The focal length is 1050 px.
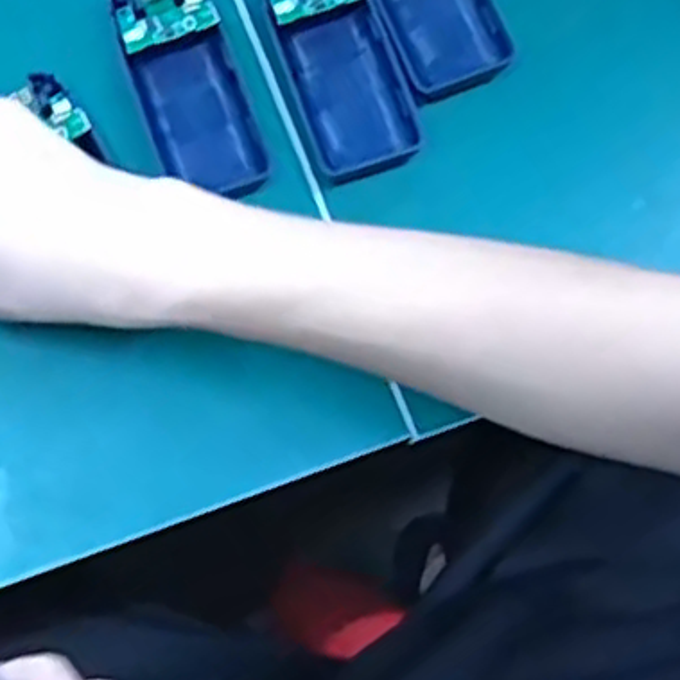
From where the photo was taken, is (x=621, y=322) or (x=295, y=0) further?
(x=295, y=0)

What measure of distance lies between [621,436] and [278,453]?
0.458 ft

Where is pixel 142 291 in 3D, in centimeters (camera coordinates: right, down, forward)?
(-6.5, -1.6, 34.6)

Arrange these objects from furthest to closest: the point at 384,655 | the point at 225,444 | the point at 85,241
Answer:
the point at 384,655 > the point at 225,444 > the point at 85,241

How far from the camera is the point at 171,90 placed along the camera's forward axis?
449mm

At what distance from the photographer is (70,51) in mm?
460

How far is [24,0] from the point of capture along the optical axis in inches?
18.58

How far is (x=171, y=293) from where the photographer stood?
0.345 meters

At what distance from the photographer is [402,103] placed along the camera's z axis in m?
0.455

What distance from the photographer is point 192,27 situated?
448 millimetres

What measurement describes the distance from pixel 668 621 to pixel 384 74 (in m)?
0.294

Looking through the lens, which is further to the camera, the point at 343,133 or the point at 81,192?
the point at 343,133

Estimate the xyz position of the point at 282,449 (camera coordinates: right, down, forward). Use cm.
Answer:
(-2.4, 4.6, 43.9)

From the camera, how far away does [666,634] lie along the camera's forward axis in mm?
519

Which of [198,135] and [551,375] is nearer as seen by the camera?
[551,375]

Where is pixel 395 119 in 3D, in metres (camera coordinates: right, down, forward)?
(0.022, -0.092, 0.456)

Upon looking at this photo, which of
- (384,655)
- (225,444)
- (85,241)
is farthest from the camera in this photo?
(384,655)

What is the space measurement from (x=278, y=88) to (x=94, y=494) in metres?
0.191

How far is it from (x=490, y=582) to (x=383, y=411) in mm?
191

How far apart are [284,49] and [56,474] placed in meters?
0.203

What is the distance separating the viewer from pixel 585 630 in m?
0.540

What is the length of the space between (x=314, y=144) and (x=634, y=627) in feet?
0.930

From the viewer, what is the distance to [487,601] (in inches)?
22.59
